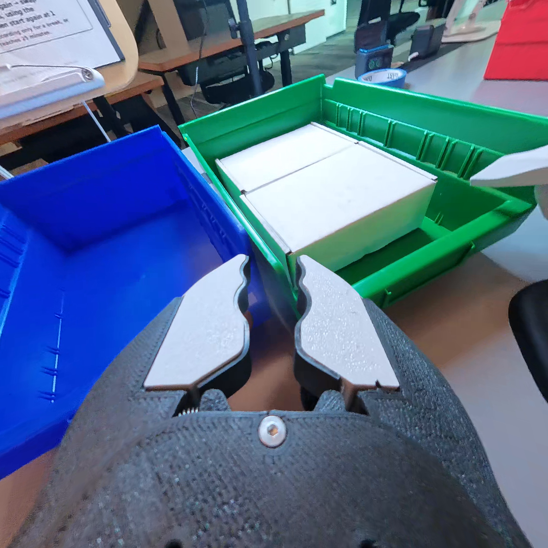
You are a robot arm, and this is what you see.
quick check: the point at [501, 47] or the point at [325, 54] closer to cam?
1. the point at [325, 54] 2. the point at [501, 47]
2
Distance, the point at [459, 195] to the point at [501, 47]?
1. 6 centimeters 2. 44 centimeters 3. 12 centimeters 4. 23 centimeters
2
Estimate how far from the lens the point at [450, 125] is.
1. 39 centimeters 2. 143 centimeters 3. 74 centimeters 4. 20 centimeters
4
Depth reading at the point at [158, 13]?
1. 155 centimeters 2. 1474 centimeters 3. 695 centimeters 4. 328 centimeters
4
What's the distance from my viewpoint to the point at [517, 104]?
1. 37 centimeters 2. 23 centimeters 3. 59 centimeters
1
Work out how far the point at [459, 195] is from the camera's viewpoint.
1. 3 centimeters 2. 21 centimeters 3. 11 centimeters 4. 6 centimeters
2
